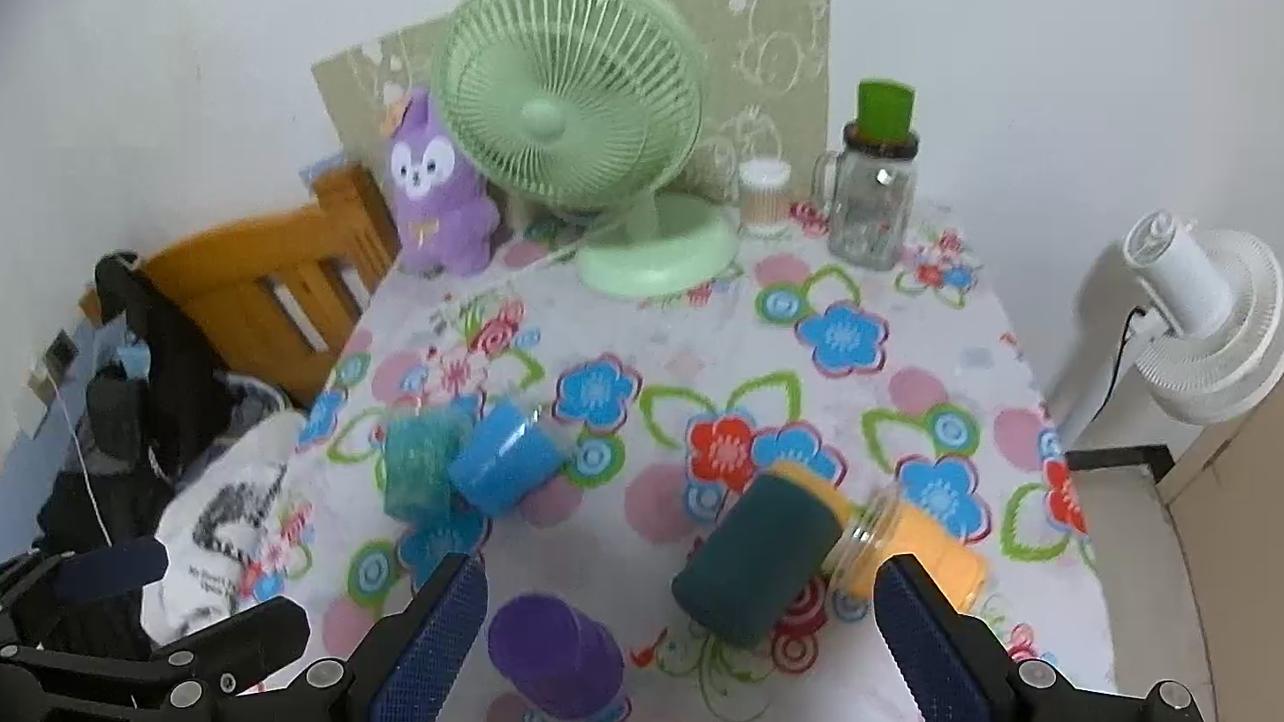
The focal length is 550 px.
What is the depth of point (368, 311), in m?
0.58
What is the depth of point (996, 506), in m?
0.35
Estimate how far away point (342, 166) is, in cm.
54.5
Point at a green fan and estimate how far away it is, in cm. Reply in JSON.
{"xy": [567, 77], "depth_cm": 31.1}
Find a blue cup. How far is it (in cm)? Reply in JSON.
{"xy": [513, 452], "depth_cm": 36.3}
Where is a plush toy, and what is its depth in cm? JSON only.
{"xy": [444, 213], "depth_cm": 53.1}
